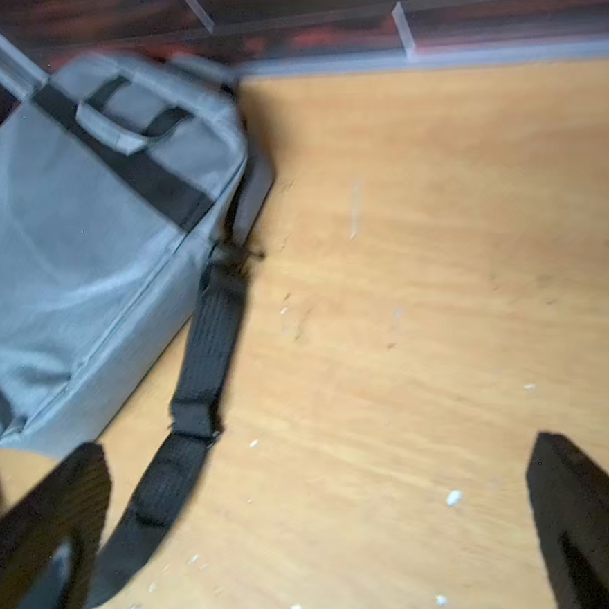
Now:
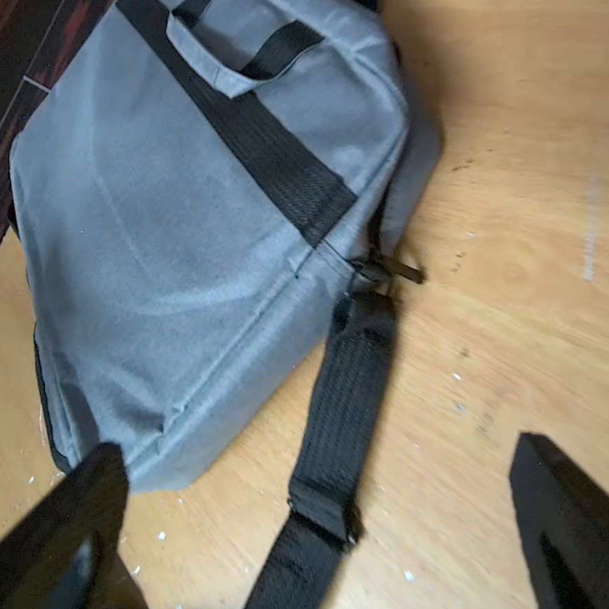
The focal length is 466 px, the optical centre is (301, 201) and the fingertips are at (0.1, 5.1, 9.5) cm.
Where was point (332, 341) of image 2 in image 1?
[200, 297]
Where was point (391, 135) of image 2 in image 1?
[236, 163]
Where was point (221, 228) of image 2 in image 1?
[119, 237]
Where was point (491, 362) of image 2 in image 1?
[303, 296]
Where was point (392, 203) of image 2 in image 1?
[241, 207]
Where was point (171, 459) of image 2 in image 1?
[77, 399]
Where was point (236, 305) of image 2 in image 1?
[130, 285]
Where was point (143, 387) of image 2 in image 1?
[53, 359]
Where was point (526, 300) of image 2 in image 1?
[322, 255]
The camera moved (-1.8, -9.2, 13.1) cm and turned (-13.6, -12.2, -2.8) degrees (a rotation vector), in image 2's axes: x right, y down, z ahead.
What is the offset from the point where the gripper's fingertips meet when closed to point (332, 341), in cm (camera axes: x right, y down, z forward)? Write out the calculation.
In image 1: (200, 297)
Lens distortion: small
Without the rotation = (200, 297) rotated by (13.6, 12.2, 2.8) degrees = (300, 181)
Shift in y = 181 − 341 = -160 px
Pixels from centre = 181 − 201 = -20 px
Depth = (focal length × move down − pixels from centre × move ahead) ÷ shift = (466 × (-9.2) − (-20) × 13.1) ÷ (-160) = (-4287.2 − (-262)) ÷ (-160) = -4025.2 ÷ (-160) = 25.2 cm
Right of the camera ≈ 1.7 cm
Down from the camera ≈ 7.1 cm
Offset = (right, down, depth) − fingertips = (1.7, 7.1, 25.2) − (0.1, 5.1, 9.5) = (1.6, 2.0, 15.7) cm
Between the fingers? no
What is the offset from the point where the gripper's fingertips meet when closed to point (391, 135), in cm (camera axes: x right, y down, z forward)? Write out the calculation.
In image 1: (236, 163)
Lens distortion: small
Without the rotation = (236, 163) rotated by (13.6, 12.2, 2.8) degrees = (340, 47)
Shift in y = 47 − 135 = -88 px
Pixels from centre = 47 − 201 = -154 px
Depth = (focal length × move down − pixels from centre × move ahead) ÷ shift = (466 × (-9.2) − (-154) × 13.1) ÷ (-88) = (-4287.2 − (-2017.4)) ÷ (-88) = -2269.8 ÷ (-88) = 25.8 cm
Right of the camera ≈ 5.0 cm
Down from the camera ≈ -3.4 cm
Offset = (right, down, depth) − fingertips = (5.0, -3.4, 25.8) − (0.1, 5.1, 9.5) = (4.9, -8.5, 16.3) cm
Between the fingers? no
